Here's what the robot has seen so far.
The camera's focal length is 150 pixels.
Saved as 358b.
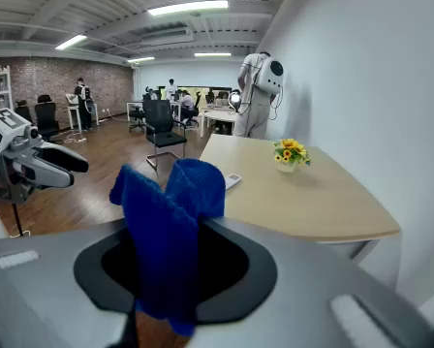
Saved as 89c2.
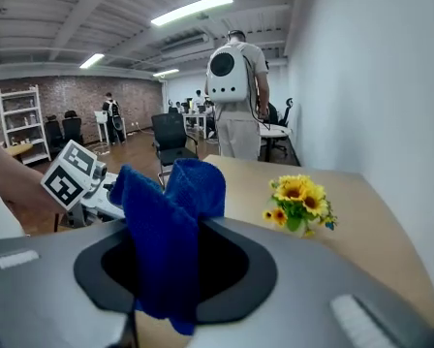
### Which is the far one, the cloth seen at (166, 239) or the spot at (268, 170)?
The spot at (268, 170) lies farther out.

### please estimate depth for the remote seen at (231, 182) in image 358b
Maybe 0.63m.

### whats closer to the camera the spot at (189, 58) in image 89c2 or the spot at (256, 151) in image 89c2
The spot at (256, 151) in image 89c2 sits closer.

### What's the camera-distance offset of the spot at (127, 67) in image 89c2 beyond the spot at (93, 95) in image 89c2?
Estimated 0.52m.

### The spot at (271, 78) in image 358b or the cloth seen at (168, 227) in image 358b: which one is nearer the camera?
The cloth seen at (168, 227) in image 358b is closer to the camera.

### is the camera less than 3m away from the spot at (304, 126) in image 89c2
Yep.

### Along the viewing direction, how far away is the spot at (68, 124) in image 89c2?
That's 2.03m.

